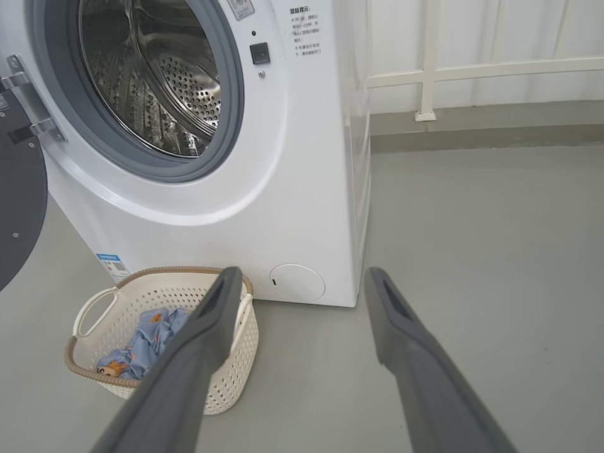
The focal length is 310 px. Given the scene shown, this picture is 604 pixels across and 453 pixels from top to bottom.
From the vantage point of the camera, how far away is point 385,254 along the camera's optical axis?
2.337ft

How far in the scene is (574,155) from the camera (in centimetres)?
95.4

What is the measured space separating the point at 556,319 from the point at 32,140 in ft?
2.933

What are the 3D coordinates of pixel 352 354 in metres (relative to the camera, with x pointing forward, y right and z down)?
(0.522, 0.084, 0.213)

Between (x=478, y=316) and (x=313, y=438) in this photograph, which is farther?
(x=478, y=316)

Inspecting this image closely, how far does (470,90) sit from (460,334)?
99.7 cm

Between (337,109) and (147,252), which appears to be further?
(147,252)

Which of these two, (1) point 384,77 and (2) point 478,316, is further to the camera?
(1) point 384,77

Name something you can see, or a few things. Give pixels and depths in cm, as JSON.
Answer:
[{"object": "steel perforated drum", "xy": [162, 82], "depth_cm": 70.8}]

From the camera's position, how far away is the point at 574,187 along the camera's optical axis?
0.813 meters

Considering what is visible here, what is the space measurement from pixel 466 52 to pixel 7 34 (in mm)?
1177

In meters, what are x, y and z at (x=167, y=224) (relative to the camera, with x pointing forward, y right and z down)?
(0.550, -0.241, -0.003)

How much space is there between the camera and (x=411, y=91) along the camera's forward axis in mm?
1150

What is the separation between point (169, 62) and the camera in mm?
700

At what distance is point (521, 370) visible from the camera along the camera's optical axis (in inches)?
18.10

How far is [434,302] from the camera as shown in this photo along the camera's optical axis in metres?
0.584

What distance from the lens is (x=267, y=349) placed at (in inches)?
21.82

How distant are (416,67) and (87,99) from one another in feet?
3.295
